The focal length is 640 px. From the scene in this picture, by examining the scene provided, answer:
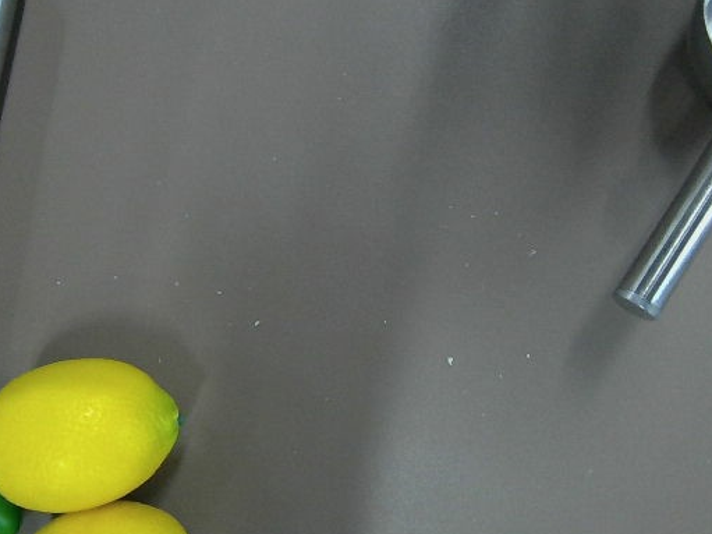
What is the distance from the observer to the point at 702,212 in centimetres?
25.3

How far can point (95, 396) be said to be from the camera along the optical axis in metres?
0.282

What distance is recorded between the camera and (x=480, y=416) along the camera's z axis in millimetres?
315

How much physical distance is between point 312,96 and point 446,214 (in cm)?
8.8

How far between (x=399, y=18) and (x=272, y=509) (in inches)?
9.89

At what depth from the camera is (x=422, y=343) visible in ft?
1.038

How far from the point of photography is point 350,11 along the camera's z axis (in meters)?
0.315

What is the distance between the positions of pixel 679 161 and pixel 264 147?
0.654 ft

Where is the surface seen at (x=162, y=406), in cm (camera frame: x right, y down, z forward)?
(-8.8, 6.4, 29.6)

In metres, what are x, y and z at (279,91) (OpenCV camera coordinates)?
(-0.038, -0.088, 0.320)

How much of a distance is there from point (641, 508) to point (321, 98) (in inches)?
9.81

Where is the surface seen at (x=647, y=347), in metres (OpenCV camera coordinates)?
(0.137, 0.038, 0.307)

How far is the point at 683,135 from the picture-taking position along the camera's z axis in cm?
30.2

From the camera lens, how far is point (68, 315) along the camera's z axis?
33.3 cm

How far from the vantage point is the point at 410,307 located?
31.7 cm

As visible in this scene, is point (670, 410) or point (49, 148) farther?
point (49, 148)

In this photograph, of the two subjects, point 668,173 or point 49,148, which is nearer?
point 668,173

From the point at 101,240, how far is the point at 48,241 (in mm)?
29

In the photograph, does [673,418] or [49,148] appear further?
[49,148]

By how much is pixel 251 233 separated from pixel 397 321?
0.085 meters

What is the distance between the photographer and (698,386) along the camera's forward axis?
305 millimetres
